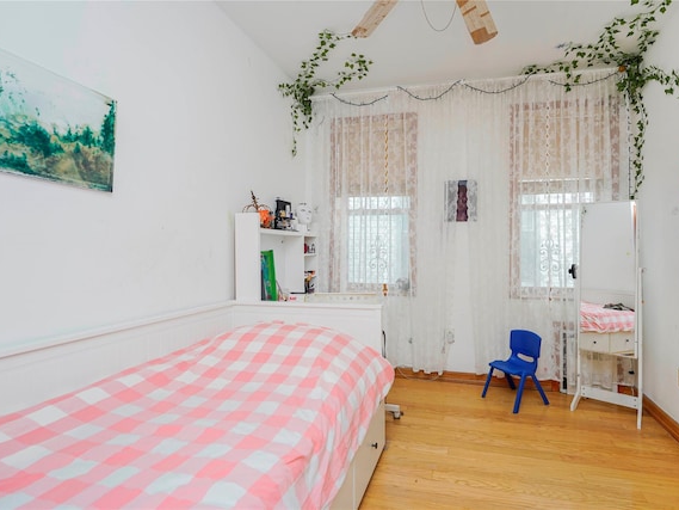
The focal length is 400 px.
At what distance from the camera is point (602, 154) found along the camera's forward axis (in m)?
3.19

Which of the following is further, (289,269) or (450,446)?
(289,269)

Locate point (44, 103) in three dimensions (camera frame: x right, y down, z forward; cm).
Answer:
(-108, -56, 149)

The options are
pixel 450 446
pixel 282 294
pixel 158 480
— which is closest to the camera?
pixel 158 480

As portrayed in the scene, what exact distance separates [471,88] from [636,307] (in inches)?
86.2

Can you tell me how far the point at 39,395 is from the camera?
1471mm

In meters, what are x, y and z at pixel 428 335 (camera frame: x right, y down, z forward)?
(0.81, 0.73, 3.58)

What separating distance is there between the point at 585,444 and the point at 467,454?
78cm

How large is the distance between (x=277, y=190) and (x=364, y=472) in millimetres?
2226

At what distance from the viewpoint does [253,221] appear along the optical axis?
2609mm

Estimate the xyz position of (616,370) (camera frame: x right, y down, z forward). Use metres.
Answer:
(2.24, 0.94, 3.15)

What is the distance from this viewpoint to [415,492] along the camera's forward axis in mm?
1981

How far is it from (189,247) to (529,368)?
2606mm

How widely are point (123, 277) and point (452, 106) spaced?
299 centimetres

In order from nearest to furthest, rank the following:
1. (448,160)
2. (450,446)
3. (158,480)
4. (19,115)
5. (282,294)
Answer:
(158,480)
(19,115)
(450,446)
(282,294)
(448,160)

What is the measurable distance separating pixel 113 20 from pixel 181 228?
1.00m

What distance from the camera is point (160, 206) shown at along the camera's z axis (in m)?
2.08

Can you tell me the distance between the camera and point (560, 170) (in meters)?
3.27

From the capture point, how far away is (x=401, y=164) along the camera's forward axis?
3.64 meters

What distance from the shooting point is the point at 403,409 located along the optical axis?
301 centimetres

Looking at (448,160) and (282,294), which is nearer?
(282,294)

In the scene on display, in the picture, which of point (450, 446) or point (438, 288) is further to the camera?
point (438, 288)

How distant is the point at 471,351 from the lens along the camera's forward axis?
11.8ft
